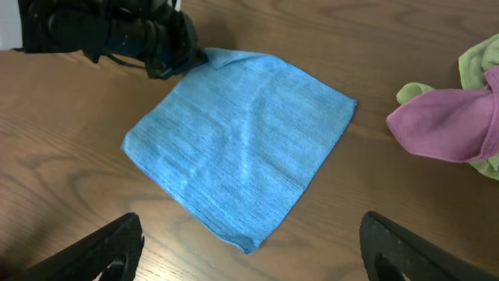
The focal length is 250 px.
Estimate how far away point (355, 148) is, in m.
0.392
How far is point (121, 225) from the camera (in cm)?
8.2
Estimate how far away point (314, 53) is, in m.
0.463
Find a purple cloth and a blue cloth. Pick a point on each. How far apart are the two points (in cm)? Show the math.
Purple cloth: at (444, 125), depth ≈ 34.6 cm
Blue cloth: at (231, 144), depth ≈ 41.7 cm
Gap across the image ≈ 30.1 cm
Depth gap = 41.7 - 34.6 = 7.1 cm
Straight-line distance = √(gap across the image² + depth gap²) = √(30.1² + 7.1²) = 30.9 cm
